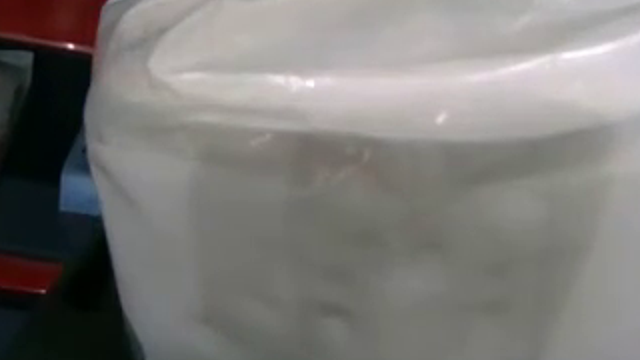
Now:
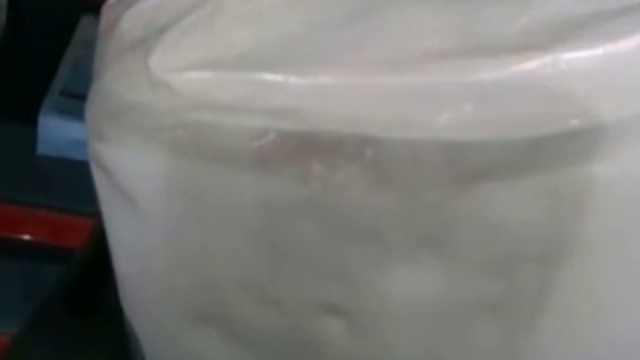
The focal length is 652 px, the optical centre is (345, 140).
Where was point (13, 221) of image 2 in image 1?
[33, 276]
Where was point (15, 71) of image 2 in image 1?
[39, 130]
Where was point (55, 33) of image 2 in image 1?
[77, 93]
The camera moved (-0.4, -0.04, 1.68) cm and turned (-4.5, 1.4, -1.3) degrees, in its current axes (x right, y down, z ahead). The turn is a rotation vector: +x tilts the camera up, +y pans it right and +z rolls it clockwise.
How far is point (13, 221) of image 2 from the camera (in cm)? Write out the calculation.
Match in image 1: (33, 276)
Lens distortion: small
With the camera's turn undone = (33, 276) rotated by (4.5, -1.4, 1.3) degrees = (15, 217)
Disparity in y = 217 - 221 = -4 px, too small to triangulate
Depth: about 70.1 cm
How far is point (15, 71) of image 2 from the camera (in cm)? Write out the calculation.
Match in image 1: (39, 130)
Lens distortion: small
With the camera's turn undone = (39, 130) rotated by (4.5, -1.4, 1.3) degrees = (19, 71)
Disparity in x = 19 - 15 = 4 px, too small to triangulate
Depth: about 75.6 cm
